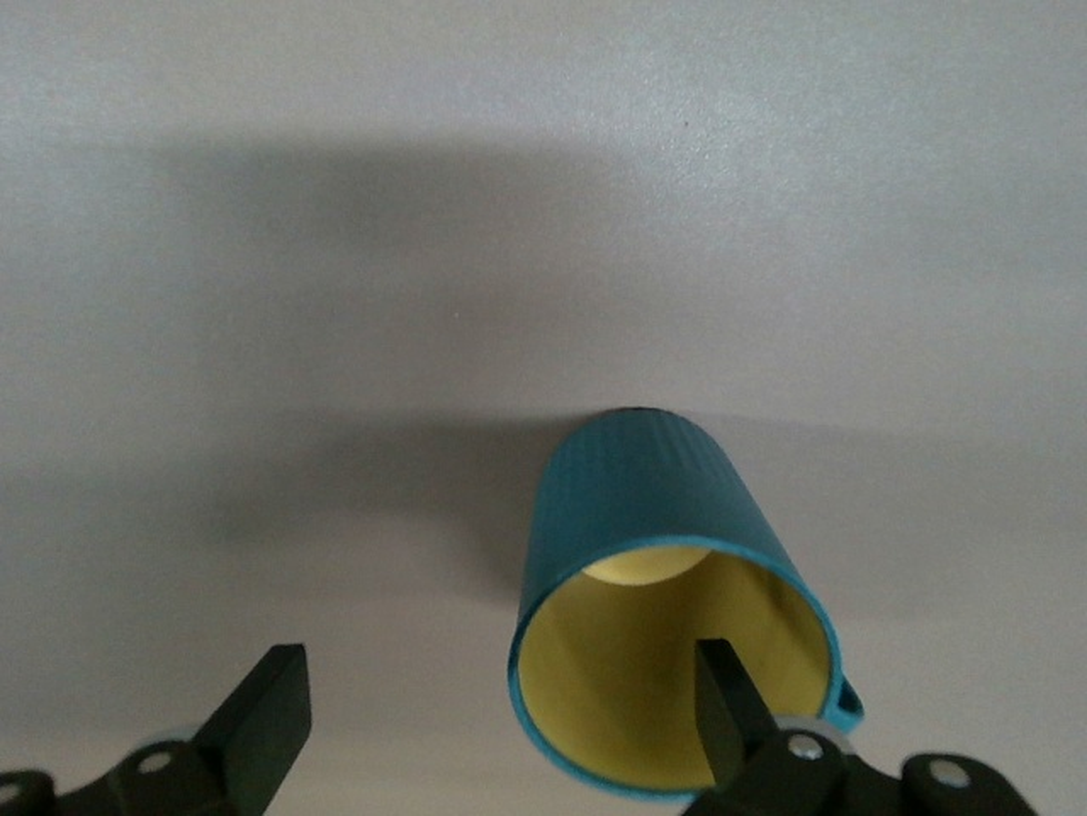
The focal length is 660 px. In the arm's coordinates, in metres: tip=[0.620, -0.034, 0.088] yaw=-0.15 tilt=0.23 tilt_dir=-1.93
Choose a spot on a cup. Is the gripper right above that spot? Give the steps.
Cup: at (666, 599)
Going straight down, the gripper lands at: (504, 650)
Offset right in the image ≈ 0.051 m
Offset up in the image ≈ -0.037 m, ignoring height (the point only appears above the landing spot because of the viewpoint)
Image right, in the arm's axes = (cos(yaw), sin(yaw)) = (cos(-0.15), sin(-0.15)) = (0.989, -0.149)
Image up, in the arm's axes = (-sin(yaw), cos(yaw)) = (0.149, 0.989)
Move = offset right × image right + offset up × image up = 0.051 × (0.989, -0.149) + (-0.037) × (0.149, 0.989) = (0.045, -0.044) m
New position = tip + move = (0.620, -0.034) + (0.045, -0.044) = (0.665, -0.078) m
Length of the move = √(0.045² + (-0.044)²) = 0.063 m
Lined up (within 0.02 m)? 0.063 ≥ 0.02, so no
